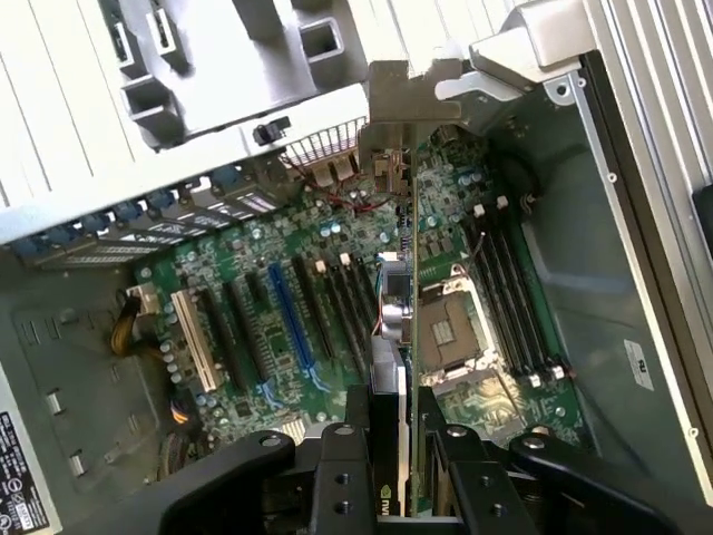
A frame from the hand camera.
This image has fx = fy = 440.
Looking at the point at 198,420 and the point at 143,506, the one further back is the point at 198,420.
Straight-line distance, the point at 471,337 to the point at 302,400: 153 millimetres.
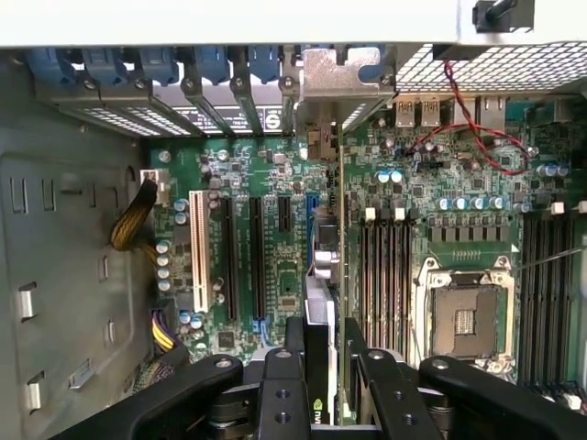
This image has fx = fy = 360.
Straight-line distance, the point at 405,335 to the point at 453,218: 94 millimetres.
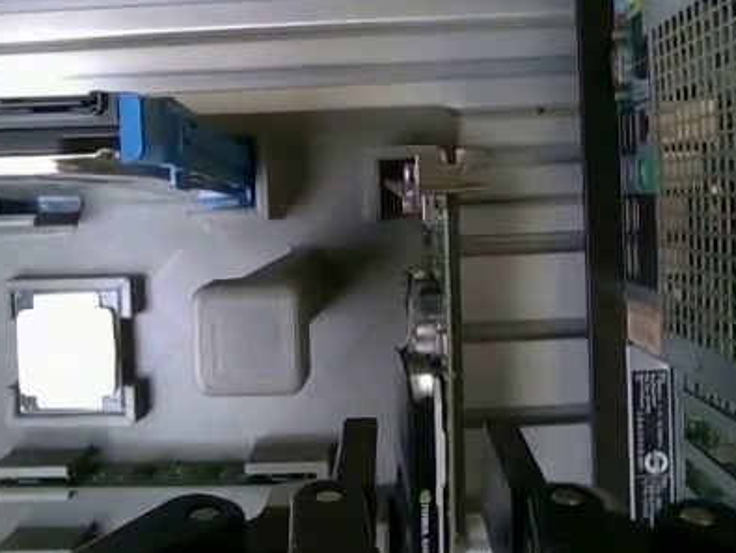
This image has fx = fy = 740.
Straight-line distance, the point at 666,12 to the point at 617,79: 48 millimetres.
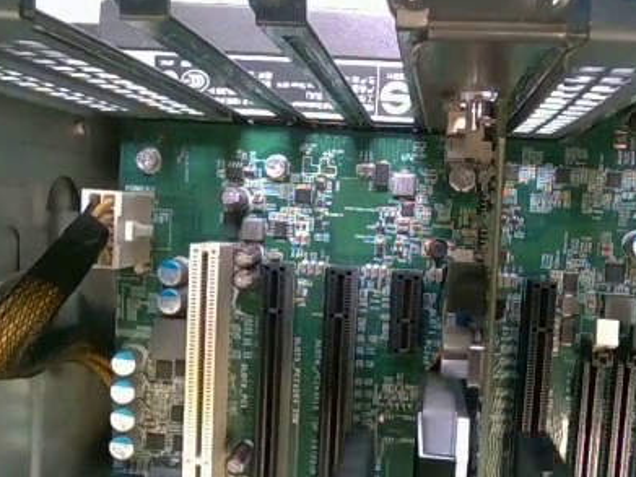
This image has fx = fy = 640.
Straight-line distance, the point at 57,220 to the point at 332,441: 107 millimetres.
